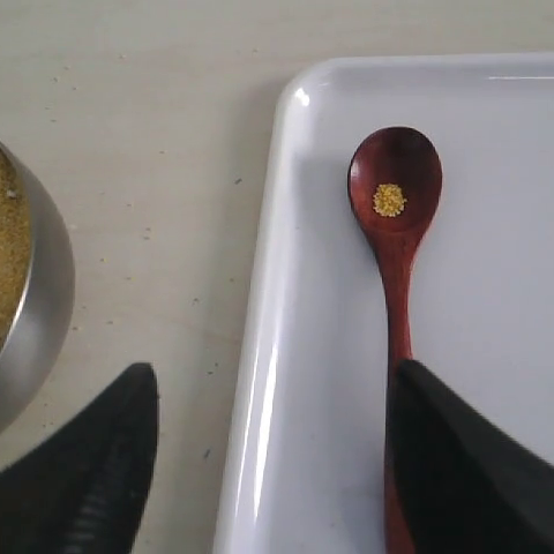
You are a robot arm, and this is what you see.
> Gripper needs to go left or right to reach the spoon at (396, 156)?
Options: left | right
right
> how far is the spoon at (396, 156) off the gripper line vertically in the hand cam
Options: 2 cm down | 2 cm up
2 cm up
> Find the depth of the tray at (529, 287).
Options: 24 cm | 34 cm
24 cm
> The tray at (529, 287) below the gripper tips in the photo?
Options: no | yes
no
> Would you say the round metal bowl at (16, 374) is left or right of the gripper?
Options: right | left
left
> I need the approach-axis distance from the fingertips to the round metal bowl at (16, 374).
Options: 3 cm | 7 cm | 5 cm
7 cm
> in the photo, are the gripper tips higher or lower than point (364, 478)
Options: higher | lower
higher
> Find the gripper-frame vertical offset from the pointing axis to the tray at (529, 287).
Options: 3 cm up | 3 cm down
3 cm down
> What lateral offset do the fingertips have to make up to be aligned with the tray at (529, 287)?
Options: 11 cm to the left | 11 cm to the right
11 cm to the right
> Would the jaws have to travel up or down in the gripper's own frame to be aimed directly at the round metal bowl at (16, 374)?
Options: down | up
down
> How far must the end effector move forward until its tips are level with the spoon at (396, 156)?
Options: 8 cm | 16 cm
16 cm
